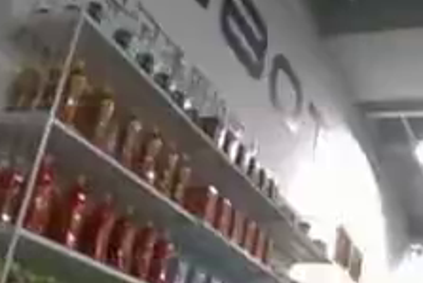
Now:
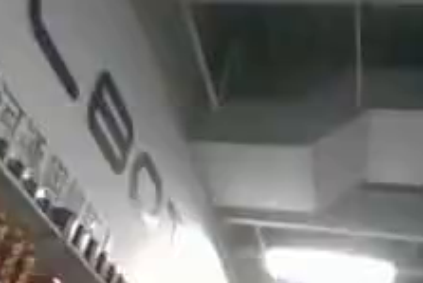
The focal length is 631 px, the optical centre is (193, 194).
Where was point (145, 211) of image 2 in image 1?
[286, 115]
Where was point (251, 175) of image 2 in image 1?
[394, 64]
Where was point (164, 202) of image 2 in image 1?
[304, 103]
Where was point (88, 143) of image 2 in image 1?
[224, 51]
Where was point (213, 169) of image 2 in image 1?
[352, 64]
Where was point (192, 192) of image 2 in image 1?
[332, 90]
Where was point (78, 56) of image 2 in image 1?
out of view
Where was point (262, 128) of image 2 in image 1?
[403, 11]
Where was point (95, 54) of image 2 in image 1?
out of view
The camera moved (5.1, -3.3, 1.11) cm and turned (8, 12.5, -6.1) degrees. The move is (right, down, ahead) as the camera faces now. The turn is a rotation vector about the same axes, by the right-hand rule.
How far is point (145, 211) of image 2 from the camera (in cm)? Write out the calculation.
Same point in image 1: (286, 115)
Lens distortion: small
Corrected for the turn = (286, 115) rotated by (-8, -12.5, 6.1) degrees = (151, 207)
Shift in x = 151 - 145 = 6 px, too small to triangulate
Depth by eye ≈ 426.2 cm
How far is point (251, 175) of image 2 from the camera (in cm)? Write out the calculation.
Same point in image 1: (394, 64)
Lens distortion: small
Corrected for the turn = (394, 64) rotated by (-8, -12.5, 6.1) degrees = (255, 171)
Shift in x = 255 - 251 = 4 px, too small to triangulate
Depth by eye ≈ 499.5 cm
